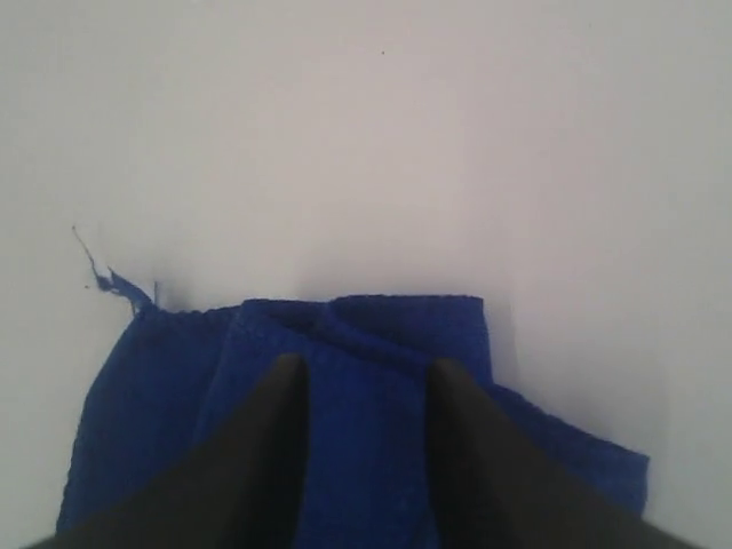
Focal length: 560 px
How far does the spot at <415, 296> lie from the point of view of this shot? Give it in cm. The depth is 15.3 centimetres.
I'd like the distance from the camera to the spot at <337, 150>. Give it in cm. Approximately 19.0 centimetres.
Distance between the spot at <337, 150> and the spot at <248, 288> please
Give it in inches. approx 2.2 inches
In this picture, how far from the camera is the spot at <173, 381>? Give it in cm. About 16.6 centimetres.
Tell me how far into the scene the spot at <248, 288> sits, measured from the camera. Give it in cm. That's 18.3 centimetres.
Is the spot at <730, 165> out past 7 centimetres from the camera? Yes.
